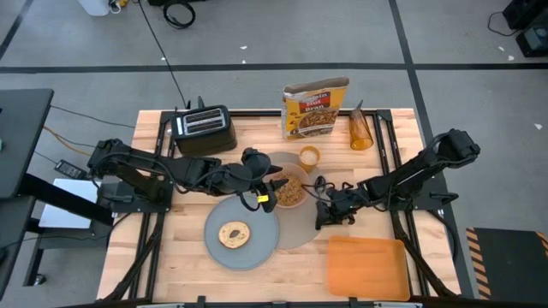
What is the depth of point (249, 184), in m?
0.67
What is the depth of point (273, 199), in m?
0.64
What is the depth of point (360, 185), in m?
0.85
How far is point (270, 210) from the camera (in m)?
0.66
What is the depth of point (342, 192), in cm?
82.0
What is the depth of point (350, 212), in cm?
89.1
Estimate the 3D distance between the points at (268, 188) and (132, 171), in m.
0.42
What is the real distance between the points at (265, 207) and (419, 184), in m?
0.54
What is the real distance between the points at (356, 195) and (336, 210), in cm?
13.8
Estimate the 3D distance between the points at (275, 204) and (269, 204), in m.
0.02
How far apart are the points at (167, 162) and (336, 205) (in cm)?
55.8
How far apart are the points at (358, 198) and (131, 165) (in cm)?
62.3
